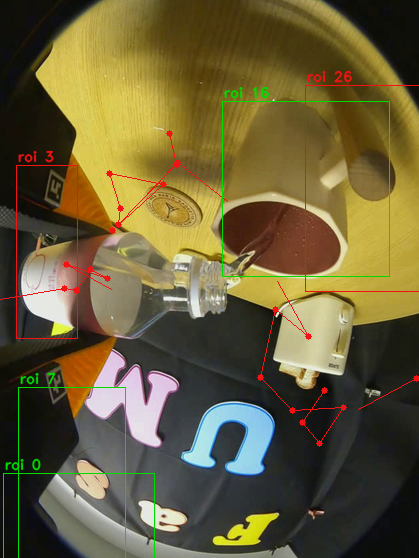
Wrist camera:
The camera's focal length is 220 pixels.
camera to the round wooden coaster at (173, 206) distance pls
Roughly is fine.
293 mm
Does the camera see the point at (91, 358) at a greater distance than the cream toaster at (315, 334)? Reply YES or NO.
NO
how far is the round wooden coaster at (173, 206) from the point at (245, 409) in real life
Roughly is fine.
666 mm
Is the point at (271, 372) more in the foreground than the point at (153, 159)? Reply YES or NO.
NO
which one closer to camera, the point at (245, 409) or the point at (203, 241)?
The point at (203, 241)
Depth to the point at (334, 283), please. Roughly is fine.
378 mm
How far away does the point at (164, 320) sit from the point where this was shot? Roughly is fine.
672 mm
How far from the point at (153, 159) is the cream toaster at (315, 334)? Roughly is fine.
423 mm
